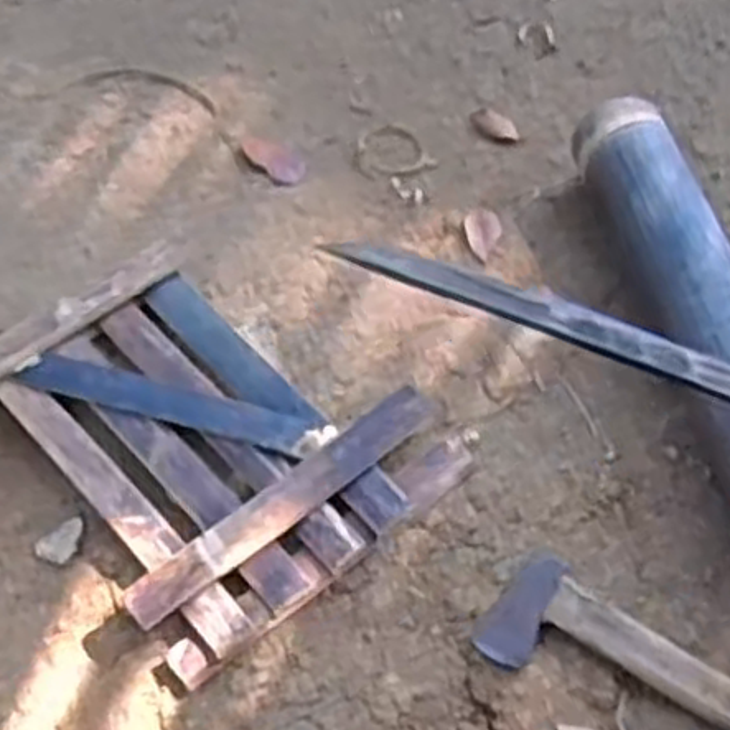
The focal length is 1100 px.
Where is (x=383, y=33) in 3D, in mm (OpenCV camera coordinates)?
(23, -362, 1235)

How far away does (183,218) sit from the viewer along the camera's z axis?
3.649 ft

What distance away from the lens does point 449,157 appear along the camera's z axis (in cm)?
113.1

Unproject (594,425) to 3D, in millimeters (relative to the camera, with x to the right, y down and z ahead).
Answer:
(199, 53, 934)

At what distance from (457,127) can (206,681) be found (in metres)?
0.62

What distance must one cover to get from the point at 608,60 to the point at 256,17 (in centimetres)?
39.2

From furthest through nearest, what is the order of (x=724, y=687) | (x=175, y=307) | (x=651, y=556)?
1. (x=175, y=307)
2. (x=651, y=556)
3. (x=724, y=687)

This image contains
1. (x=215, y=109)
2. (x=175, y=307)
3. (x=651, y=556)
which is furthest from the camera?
(x=215, y=109)

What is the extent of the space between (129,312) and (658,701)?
1.833ft

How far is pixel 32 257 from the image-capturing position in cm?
108.9

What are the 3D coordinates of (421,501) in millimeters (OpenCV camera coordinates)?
(47, 112, 892)

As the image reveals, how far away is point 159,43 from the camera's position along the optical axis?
1.25 m

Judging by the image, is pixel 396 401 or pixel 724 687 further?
pixel 396 401

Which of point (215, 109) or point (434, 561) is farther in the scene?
point (215, 109)

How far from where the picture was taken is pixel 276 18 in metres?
1.25

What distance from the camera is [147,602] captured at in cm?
83.4

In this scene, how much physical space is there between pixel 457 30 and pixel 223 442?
0.58 meters

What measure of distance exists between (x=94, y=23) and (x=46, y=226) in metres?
0.30

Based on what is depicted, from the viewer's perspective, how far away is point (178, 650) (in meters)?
0.84

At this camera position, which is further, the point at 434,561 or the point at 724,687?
the point at 434,561

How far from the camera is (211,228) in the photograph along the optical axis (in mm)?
1099

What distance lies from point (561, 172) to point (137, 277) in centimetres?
42.6

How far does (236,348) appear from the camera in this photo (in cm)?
98.4
